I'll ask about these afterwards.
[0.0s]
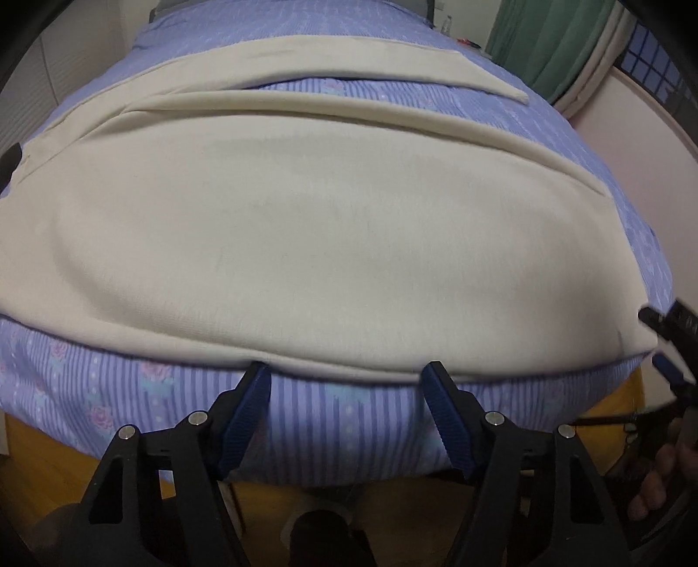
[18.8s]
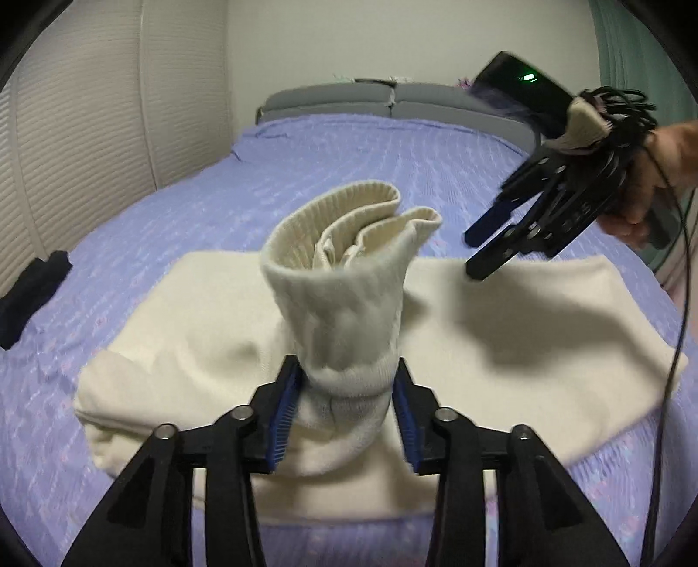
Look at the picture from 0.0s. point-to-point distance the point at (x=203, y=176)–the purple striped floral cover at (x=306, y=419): 173 millimetres.
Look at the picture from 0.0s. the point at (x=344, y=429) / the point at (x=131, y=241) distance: 173 millimetres.
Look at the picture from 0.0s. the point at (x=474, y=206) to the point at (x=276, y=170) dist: 144 millimetres.
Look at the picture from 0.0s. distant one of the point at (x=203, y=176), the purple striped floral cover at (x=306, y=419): The point at (x=203, y=176).
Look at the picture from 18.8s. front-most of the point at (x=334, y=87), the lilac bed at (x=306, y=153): The lilac bed at (x=306, y=153).
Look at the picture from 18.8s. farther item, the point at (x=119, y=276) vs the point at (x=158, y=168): The point at (x=158, y=168).
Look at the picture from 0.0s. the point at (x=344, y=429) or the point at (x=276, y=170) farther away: The point at (x=276, y=170).
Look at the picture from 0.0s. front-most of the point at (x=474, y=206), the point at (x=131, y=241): The point at (x=131, y=241).
